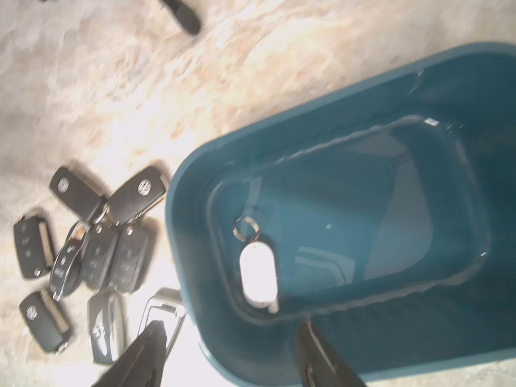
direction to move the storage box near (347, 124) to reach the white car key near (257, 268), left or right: left
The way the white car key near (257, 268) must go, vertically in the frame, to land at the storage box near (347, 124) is up.
